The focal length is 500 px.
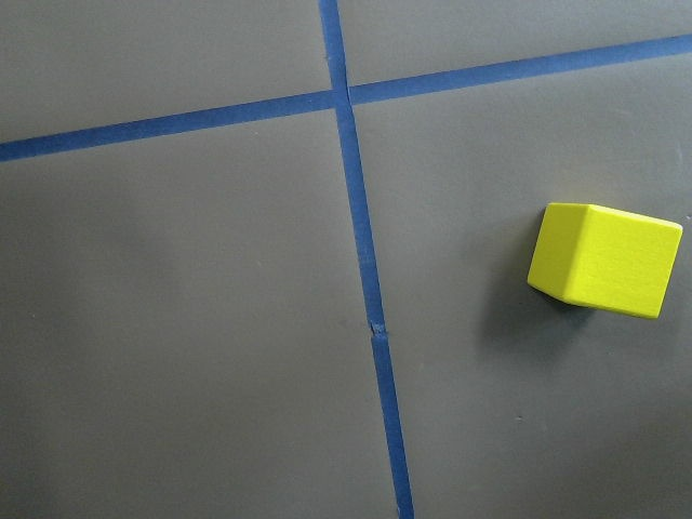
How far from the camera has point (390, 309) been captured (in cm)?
29.4

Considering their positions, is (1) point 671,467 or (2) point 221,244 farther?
(1) point 671,467

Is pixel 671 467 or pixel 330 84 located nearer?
pixel 330 84

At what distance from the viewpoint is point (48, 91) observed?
0.271 m

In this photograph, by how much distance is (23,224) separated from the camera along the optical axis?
0.921ft

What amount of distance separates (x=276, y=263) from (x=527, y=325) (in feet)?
0.498

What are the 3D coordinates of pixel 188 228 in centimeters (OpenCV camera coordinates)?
(-8.9, -1.9, 28.3)

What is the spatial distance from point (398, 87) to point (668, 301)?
0.203 meters

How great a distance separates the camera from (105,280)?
0.286m

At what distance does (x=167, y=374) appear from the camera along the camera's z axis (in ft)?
0.968

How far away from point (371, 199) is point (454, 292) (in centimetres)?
7.3

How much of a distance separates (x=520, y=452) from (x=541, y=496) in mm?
33

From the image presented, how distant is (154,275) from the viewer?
0.941 ft

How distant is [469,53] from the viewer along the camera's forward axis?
0.898ft

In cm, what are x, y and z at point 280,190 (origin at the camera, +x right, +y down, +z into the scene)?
(-3.7, -4.0, 28.2)

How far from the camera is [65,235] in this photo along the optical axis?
11.11 inches

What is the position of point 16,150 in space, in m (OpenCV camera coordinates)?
(-0.181, -0.061, 0.275)

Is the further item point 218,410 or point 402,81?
point 218,410

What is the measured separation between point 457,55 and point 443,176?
6.5 cm

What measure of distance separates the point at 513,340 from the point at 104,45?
28.1 centimetres

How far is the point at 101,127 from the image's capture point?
27.5 centimetres
